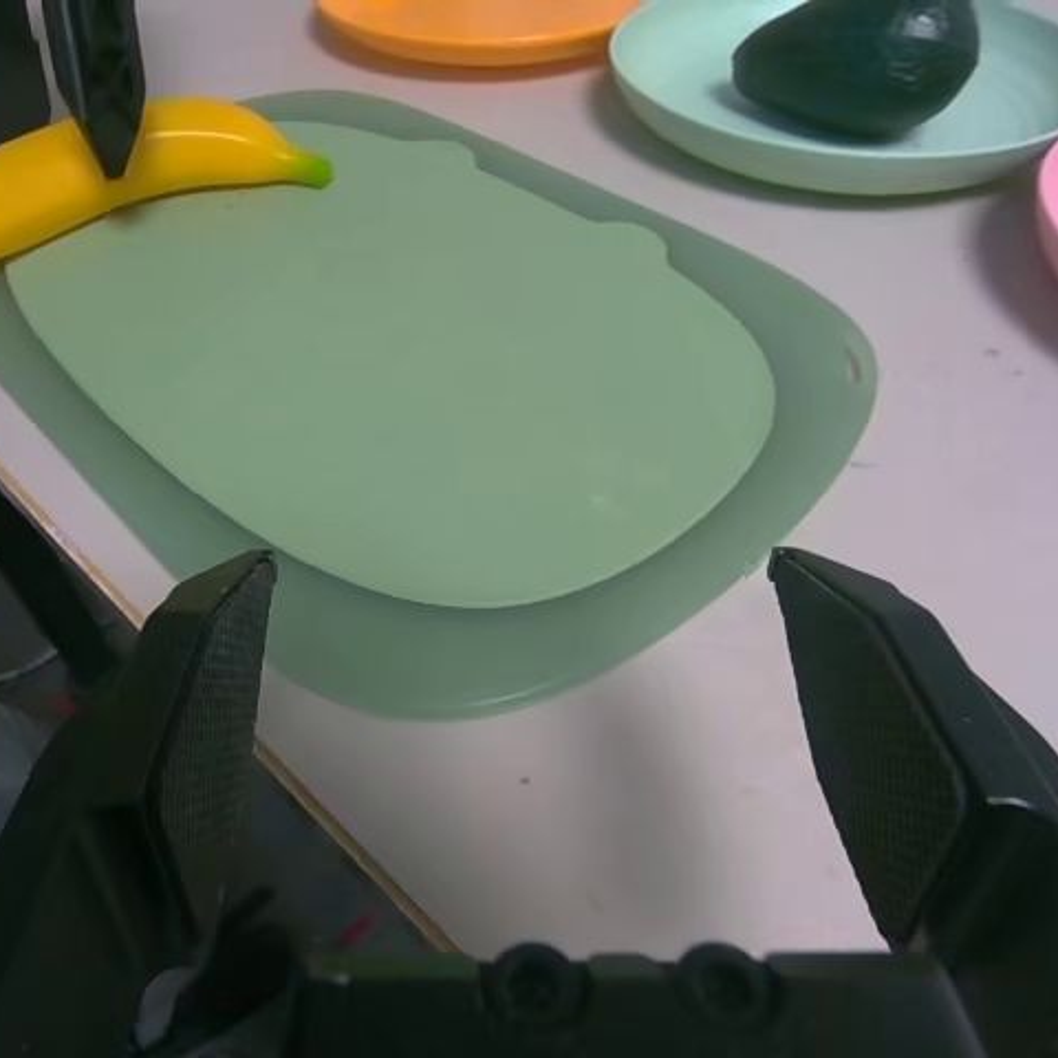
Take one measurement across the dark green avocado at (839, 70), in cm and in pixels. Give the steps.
True size ≈ 8.6 cm
Opposite edges: (735, 70), (973, 70)
Size in pixels = 973 − 735 = 238 px
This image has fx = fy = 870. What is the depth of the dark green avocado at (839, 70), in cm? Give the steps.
Depth = focal length × true size ÷ size in pixels = 870 × 8.6 ÷ 238 = 31.4 cm
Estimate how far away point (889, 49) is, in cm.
31.2
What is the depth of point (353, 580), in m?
0.210
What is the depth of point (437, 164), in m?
0.353
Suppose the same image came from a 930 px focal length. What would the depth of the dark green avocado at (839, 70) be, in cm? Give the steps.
Depth = focal length × true size ÷ size in pixels = 930 × 8.6 ÷ 238 = 33.6 cm
